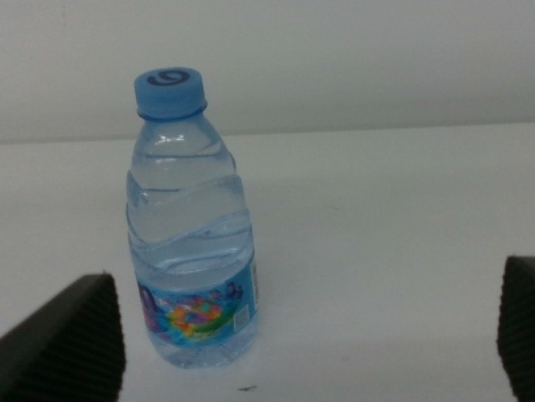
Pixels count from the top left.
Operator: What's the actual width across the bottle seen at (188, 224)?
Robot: about 6.0 centimetres
